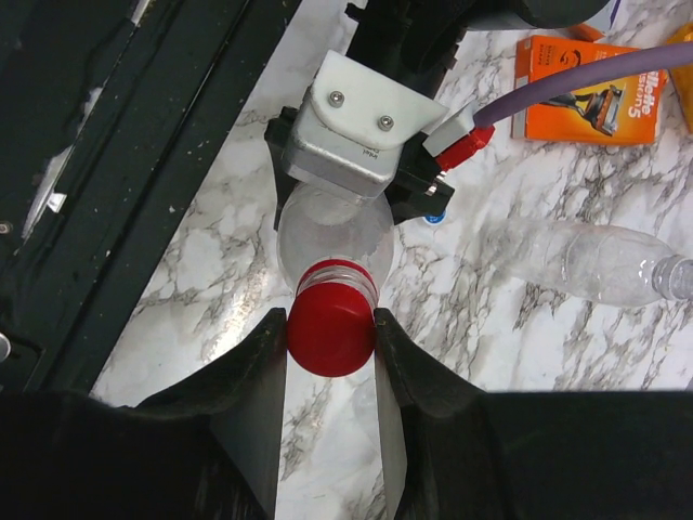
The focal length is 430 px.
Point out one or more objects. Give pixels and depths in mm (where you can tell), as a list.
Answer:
- red cap [330, 332]: 142 mm
- clear bottle [330, 233]
- tabletop [217, 271]: 389 mm

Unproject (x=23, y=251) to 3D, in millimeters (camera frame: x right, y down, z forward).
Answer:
(-264, -8, 340)

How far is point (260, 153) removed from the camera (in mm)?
382

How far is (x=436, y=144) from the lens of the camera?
5.97 inches

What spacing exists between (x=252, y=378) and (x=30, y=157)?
0.348m

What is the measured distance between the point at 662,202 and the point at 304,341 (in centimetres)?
57.6

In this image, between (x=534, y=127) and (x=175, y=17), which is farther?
(x=534, y=127)

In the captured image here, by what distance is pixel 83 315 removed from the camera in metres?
0.367

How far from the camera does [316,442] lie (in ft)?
1.472

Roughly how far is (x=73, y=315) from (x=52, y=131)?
152mm

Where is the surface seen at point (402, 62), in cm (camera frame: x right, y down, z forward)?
(2.7, -10.2, 21.7)

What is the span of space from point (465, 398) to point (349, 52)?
8.53 inches

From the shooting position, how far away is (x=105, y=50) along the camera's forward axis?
0.332m

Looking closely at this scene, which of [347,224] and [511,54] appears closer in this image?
[347,224]

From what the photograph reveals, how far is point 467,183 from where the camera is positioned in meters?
0.448

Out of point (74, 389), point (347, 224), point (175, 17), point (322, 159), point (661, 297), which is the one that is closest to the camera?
point (322, 159)

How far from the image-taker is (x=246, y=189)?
0.384m

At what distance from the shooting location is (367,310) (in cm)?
14.6
